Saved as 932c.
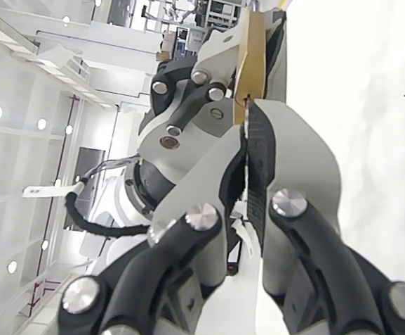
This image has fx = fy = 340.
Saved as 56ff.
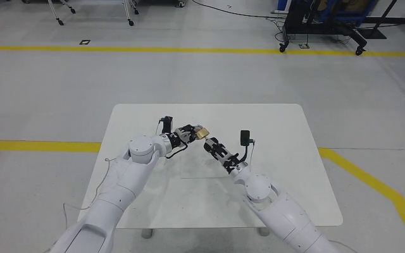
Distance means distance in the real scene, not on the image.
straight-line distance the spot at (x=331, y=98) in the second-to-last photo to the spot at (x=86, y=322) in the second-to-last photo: 36.0 centimeters
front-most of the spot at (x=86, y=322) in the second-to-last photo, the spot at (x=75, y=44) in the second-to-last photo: The spot at (x=86, y=322) in the second-to-last photo
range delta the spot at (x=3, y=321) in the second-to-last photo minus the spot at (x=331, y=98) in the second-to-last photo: 523.2 centimeters
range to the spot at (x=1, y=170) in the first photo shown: 516.2 centimeters
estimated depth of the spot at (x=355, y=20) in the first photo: 32.5 centimeters
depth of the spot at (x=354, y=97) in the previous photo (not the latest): 31.8 centimeters
